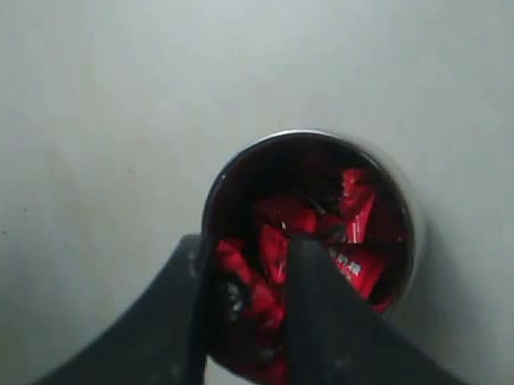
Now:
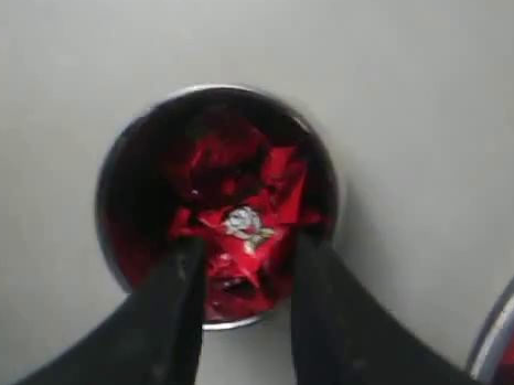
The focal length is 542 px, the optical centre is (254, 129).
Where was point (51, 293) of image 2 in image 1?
hidden
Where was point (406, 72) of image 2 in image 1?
[480, 115]
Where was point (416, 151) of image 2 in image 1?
[492, 191]
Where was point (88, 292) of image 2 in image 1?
hidden
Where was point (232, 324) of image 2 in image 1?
hidden
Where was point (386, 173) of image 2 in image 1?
[462, 212]
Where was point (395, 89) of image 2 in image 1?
[469, 132]
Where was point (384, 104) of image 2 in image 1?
[458, 146]
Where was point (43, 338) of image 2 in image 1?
hidden
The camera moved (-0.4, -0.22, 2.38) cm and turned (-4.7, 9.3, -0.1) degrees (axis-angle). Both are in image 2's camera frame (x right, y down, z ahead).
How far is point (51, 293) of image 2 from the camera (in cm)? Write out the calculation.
In image 1: hidden, so can't triangulate
Depth by eye ~ 23.7 cm
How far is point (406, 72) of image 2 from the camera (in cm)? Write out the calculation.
In image 1: (480, 115)
Lens distortion: small
With the camera's turn undone = (480, 115) rotated by (4.7, -9.3, 0.1) degrees = (383, 72)
Disparity in x = 383 - 406 = -23 px
Pixels from centre = 383 - 254 = 129 px
Depth = (focal length * move right - pixels from centre * move ahead) / disparity = (542 * (-0.4) - 129 * 2.38) / (-23) = (-216.8 - 307.02) / (-23) = -523.82 / (-23) = 22.8 cm
